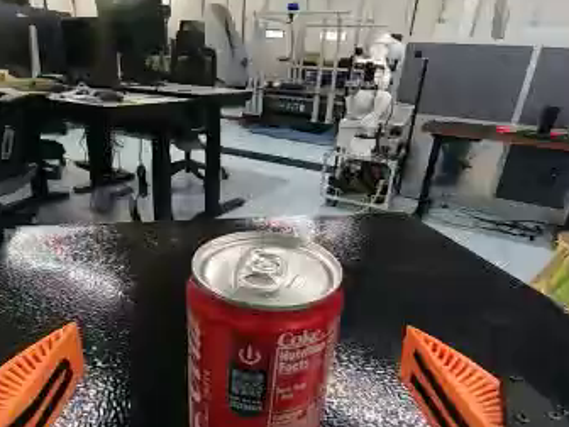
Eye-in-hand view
How far back from the point at x=0, y=404 is the point at x=182, y=395 along the optical axis?
0.10 meters

What's the distance between the point at x=182, y=395 and the point at x=36, y=26?
2.72 meters

How much distance separates the camera from the point at x=430, y=138?
3.18 meters

